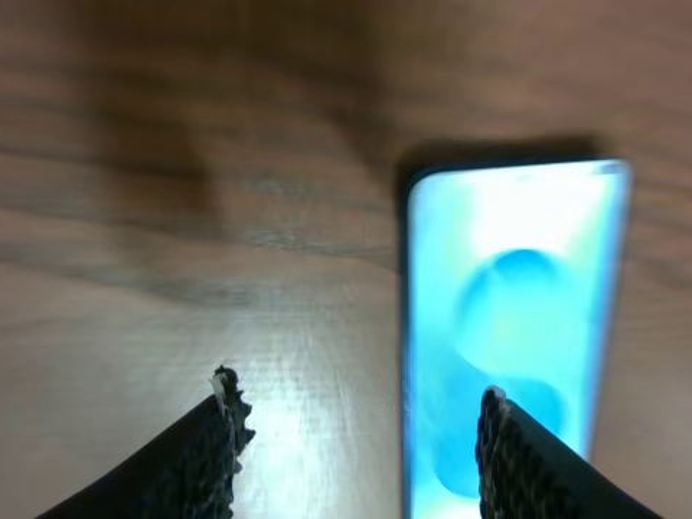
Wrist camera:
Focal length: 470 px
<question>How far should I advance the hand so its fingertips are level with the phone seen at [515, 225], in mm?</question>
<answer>65 millimetres</answer>
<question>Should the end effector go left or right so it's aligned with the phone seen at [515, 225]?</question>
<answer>right</answer>
